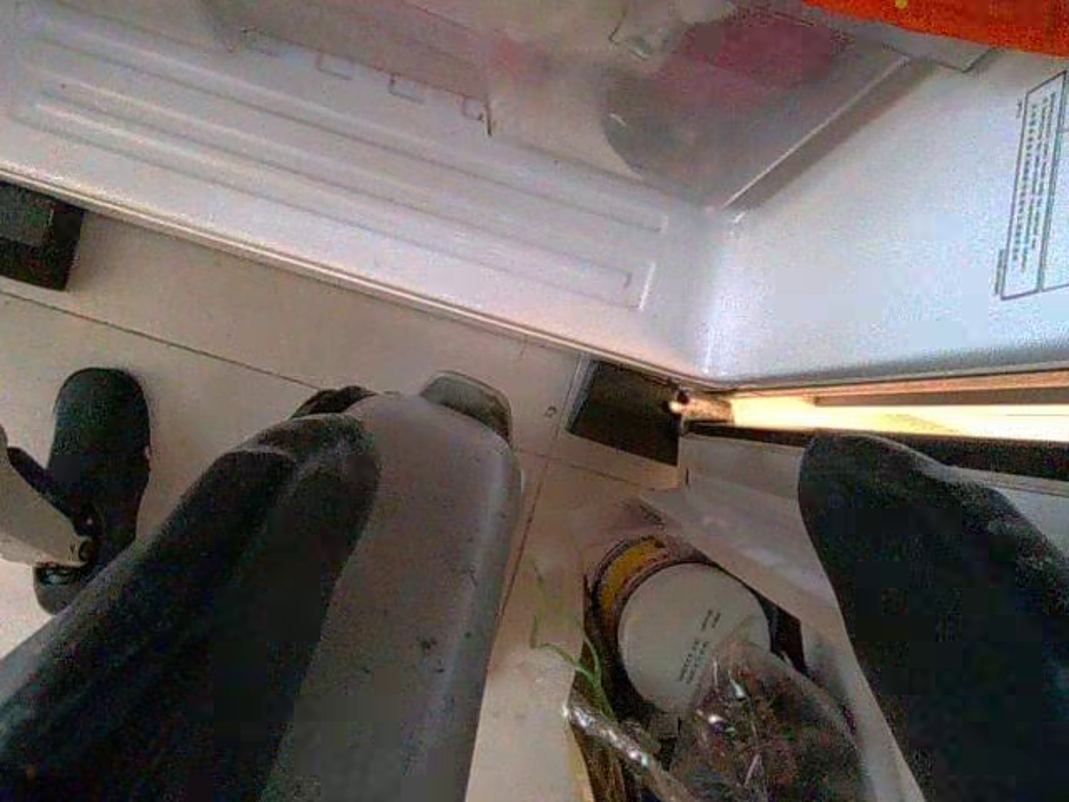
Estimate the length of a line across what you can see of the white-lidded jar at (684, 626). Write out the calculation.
True size ≈ 7.1 cm
Edges: (649, 577), (709, 661)
Size in the image = √((709 - 649)² + (661 - 577)²) = 103 px
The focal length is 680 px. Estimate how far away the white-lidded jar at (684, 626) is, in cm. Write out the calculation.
Depth = focal length × true size / size in the image = 680 × 7.1 / 103 = 46.9 cm
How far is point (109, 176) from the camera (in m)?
0.453
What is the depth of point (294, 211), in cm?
45.6
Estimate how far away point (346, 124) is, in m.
0.453
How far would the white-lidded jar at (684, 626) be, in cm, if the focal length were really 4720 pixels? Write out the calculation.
Depth = focal length × true size / size in the image = 4720 × 7.1 / 103 = 325.4 cm
